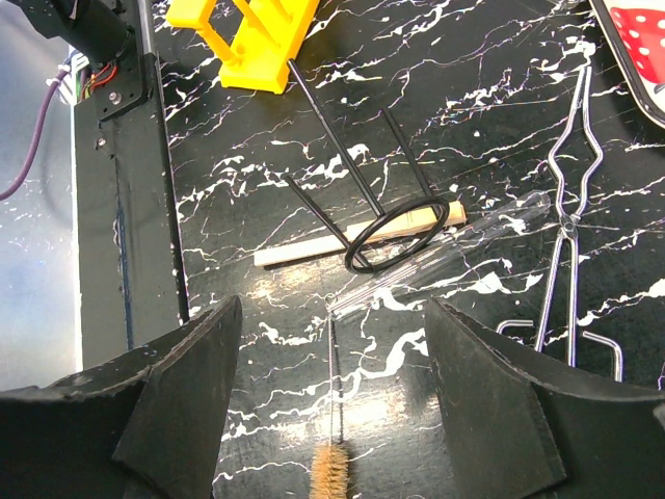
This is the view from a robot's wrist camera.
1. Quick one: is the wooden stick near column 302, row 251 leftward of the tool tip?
Yes
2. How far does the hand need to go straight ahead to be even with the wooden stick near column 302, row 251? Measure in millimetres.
139 millimetres from the fingertips.
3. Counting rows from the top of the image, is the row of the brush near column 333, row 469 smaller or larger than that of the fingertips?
The row number is larger for the brush near column 333, row 469.
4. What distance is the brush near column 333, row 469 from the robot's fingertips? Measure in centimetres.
Distance is 18.4 centimetres.
